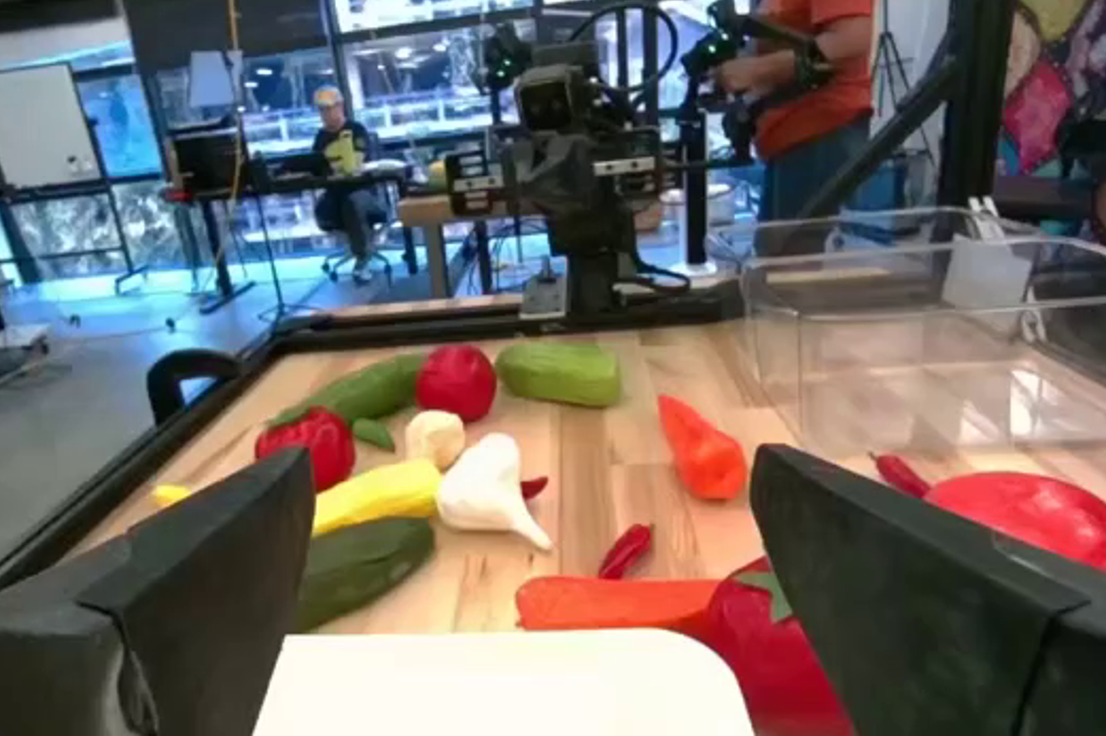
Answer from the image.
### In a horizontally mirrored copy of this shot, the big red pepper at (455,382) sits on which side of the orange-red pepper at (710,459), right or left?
right

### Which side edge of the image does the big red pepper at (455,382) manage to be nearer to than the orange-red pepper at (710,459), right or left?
left

